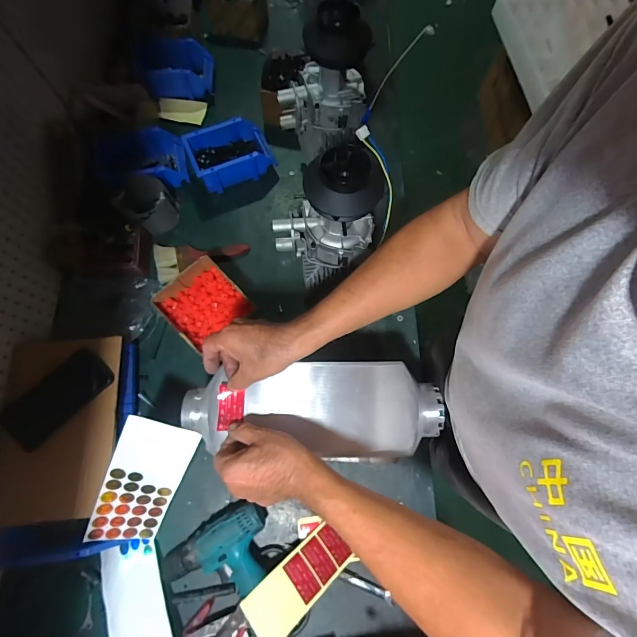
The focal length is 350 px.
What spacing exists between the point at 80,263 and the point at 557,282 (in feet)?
2.587

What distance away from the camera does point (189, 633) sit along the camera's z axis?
1.848 ft

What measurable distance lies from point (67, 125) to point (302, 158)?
51.5cm

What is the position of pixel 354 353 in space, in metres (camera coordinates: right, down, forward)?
(0.074, 0.072, 0.720)

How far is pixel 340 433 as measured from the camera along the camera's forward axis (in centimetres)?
48.7

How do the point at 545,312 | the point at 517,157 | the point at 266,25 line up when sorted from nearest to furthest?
the point at 545,312 → the point at 517,157 → the point at 266,25

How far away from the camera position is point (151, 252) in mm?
766

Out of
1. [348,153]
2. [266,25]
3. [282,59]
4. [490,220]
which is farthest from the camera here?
[266,25]

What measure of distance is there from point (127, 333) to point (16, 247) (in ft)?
0.805

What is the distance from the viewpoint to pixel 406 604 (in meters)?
0.301

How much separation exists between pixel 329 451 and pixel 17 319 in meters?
0.614

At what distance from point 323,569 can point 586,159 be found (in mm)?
643

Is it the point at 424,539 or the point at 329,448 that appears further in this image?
the point at 329,448

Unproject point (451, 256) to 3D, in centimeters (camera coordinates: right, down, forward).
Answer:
(14.5, -6.8, 38.7)

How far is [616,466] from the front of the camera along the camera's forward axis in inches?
7.01

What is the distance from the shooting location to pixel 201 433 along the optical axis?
0.522m

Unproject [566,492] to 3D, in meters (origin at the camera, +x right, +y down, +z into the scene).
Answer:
(0.142, 0.100, 0.203)

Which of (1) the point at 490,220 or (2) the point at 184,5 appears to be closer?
(1) the point at 490,220

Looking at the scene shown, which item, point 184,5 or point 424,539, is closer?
point 424,539

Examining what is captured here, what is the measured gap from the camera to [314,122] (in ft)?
2.155

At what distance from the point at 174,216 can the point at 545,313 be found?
0.753 metres

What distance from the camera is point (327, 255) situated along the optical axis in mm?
563

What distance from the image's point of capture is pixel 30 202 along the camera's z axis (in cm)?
66.2
